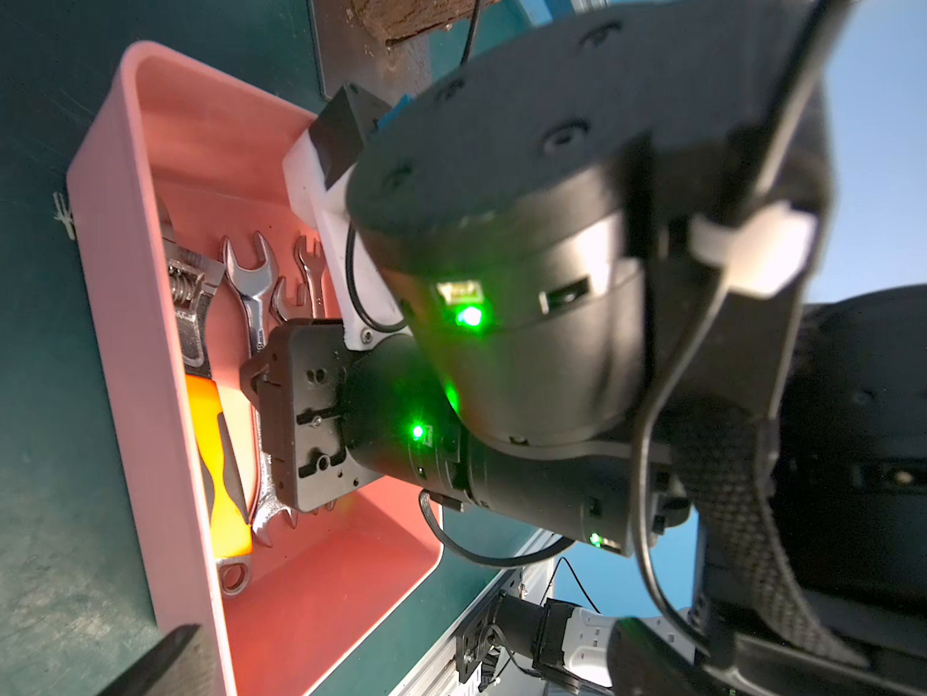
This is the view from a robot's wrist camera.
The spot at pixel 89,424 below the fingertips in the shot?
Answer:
No.
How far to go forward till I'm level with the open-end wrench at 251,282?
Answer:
The axial distance from the jaws to the open-end wrench at 251,282 is 6.5 inches.
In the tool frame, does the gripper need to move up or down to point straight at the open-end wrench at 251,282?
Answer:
To aim directly at the open-end wrench at 251,282, the end effector must shift, in its own frame, up.
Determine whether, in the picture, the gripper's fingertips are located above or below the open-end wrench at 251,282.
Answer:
The gripper's fingertips appear below the open-end wrench at 251,282 in the picture.
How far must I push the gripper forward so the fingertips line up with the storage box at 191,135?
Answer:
The gripper's remaining advance to be level with the storage box is 4.8 inches.
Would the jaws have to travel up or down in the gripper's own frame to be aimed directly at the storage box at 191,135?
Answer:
In the end effector's frame, the vertical direction toward the storage box at 191,135 is up.
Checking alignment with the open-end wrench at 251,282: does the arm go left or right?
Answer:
In this image, the open-end wrench at 251,282 sits on the gripper's left.
